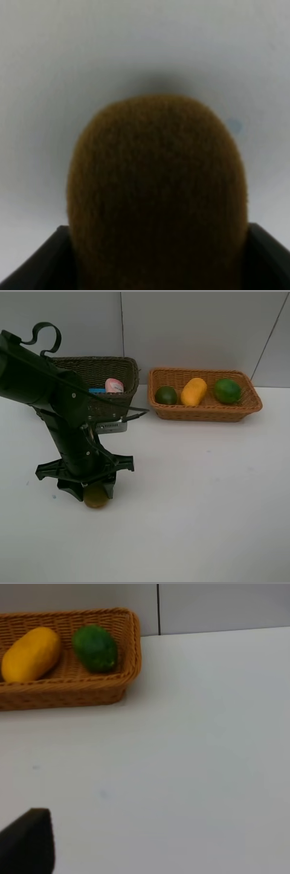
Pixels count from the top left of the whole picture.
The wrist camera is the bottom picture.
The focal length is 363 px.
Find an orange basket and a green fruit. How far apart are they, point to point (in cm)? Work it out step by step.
Orange basket: at (54, 695), depth: about 51.4 cm
Green fruit: at (96, 647), depth: about 55.9 cm
Offset in the image plane: about 9.3 cm
Depth offset = 55.9 - 51.4 = 4.5 cm
Straight-line distance = sqrt(offset in the image plane^2 + depth offset^2) = sqrt(9.3^2 + 4.5^2) = 10.3 cm
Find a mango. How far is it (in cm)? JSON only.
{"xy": [31, 653], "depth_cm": 55.4}
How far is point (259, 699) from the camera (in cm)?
55.1
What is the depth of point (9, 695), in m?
0.502
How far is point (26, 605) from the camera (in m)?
0.629
